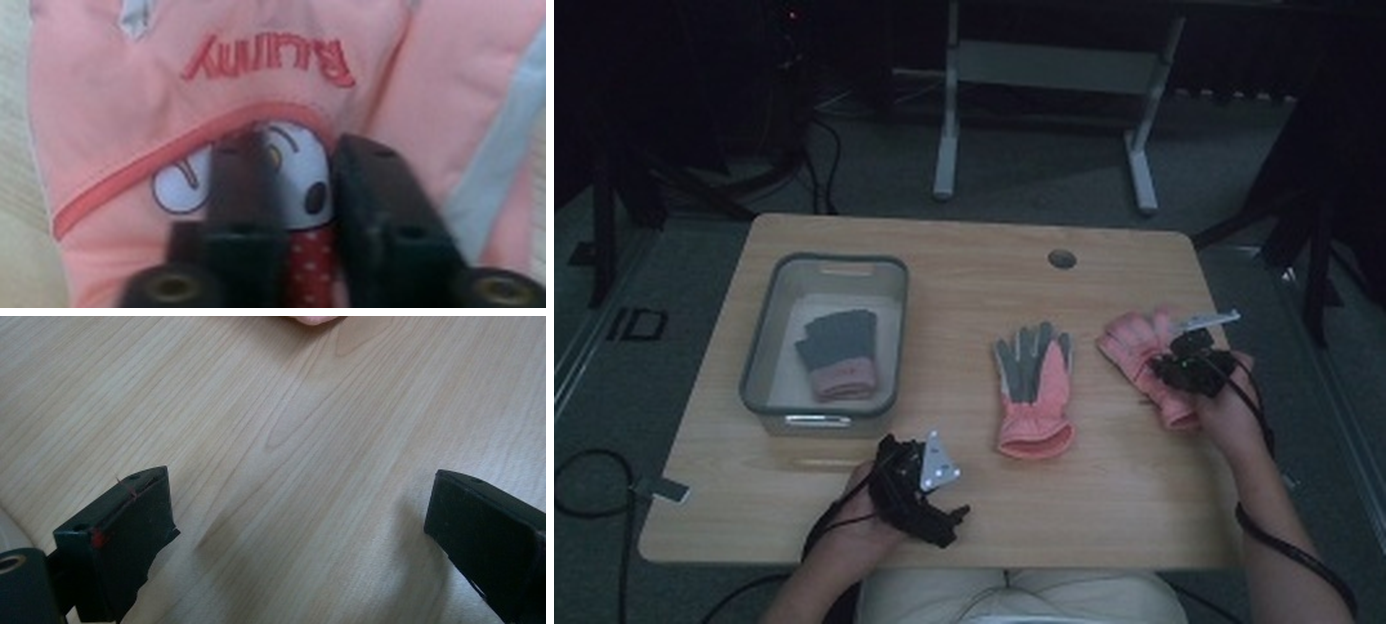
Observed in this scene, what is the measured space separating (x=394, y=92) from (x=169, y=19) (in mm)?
38

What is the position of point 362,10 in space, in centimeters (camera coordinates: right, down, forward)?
(1.4, -2.2, 10.0)

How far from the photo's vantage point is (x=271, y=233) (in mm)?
74

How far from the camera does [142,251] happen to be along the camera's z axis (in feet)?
0.296

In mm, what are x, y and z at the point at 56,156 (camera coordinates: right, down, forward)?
(-32, 0, 93)

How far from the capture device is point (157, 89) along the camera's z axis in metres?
0.093

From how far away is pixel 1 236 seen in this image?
12.3cm

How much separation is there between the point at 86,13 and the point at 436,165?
0.060 metres

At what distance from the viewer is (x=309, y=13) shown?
9.7 centimetres

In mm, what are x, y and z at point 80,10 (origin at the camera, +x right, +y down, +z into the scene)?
(-29, -22, 96)

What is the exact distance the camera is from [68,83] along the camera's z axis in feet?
0.307

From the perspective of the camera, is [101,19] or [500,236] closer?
[101,19]

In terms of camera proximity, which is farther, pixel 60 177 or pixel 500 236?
pixel 500 236

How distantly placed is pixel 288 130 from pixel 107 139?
27 millimetres

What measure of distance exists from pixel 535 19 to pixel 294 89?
0.042 metres

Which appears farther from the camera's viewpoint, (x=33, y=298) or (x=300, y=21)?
(x=33, y=298)

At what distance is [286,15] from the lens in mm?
96

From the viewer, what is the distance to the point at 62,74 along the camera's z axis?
0.094 metres

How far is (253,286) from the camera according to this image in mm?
74

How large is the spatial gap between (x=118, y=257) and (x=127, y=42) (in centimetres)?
3.2
